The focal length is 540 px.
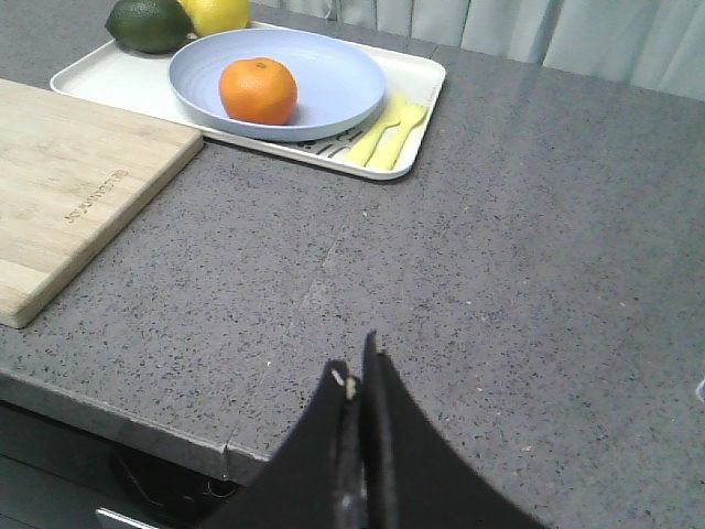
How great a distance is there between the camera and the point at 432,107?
23.04 inches

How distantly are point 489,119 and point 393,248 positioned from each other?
256mm

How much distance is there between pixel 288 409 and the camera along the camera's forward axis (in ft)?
1.056

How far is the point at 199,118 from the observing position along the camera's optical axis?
0.513 m

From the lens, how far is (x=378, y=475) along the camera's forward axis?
0.078m

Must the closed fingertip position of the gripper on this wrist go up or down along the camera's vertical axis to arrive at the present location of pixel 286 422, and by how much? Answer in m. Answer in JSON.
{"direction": "down", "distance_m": 0.067}

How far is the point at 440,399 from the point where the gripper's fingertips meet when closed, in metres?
0.234

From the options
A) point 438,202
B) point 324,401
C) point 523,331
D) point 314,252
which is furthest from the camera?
point 438,202

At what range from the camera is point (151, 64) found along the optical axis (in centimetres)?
61.6

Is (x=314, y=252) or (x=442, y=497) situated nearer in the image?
(x=442, y=497)

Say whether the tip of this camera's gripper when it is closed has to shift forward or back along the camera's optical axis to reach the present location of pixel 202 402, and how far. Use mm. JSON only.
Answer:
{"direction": "forward", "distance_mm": 204}

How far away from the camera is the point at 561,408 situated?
341 millimetres

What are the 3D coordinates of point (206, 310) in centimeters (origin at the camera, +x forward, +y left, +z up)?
(37.0, 9.7, -4.0)

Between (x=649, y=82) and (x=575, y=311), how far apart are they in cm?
45.8

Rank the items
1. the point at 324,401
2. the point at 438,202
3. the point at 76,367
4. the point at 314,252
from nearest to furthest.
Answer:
the point at 324,401, the point at 76,367, the point at 314,252, the point at 438,202

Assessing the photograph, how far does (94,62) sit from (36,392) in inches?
16.18

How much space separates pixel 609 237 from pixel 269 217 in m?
0.293

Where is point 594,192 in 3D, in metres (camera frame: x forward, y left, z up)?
(0.520, -0.234, 0.057)

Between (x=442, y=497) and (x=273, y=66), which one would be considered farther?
(x=273, y=66)

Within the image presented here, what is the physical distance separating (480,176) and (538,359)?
0.212m

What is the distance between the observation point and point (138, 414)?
312 millimetres

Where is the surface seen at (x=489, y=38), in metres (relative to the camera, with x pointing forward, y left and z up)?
(0.738, -0.190, 0.288)

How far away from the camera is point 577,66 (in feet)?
2.373

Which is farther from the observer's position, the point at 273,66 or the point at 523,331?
the point at 273,66

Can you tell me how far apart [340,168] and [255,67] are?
4.84 inches

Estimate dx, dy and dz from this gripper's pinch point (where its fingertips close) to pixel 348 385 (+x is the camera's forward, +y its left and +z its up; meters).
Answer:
(-0.017, 0.003, 0.008)

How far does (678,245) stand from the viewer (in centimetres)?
47.4
